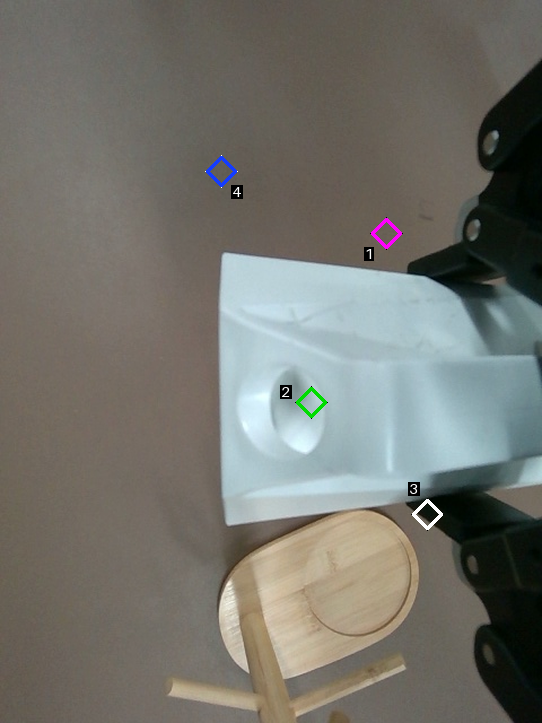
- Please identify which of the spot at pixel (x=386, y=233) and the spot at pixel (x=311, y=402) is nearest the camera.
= spot at pixel (x=311, y=402)
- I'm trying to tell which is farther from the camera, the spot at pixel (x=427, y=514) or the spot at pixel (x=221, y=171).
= spot at pixel (x=221, y=171)
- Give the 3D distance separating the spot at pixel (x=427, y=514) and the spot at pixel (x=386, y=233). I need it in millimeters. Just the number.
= 446
